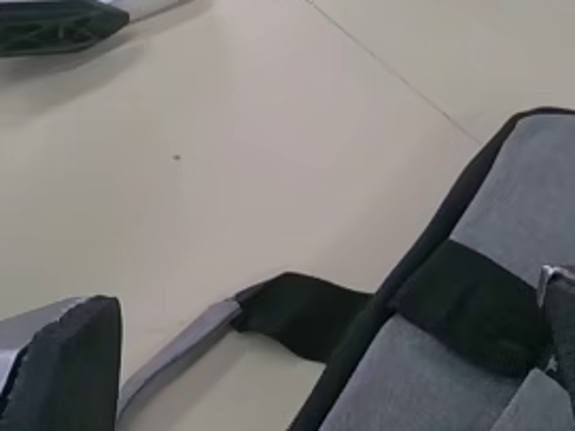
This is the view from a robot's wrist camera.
| the black strap at pixel (465, 300) width | 1.8 inches. |
| the black strap at pixel (465, 300) distance from viewpoint | 10.1 inches. |
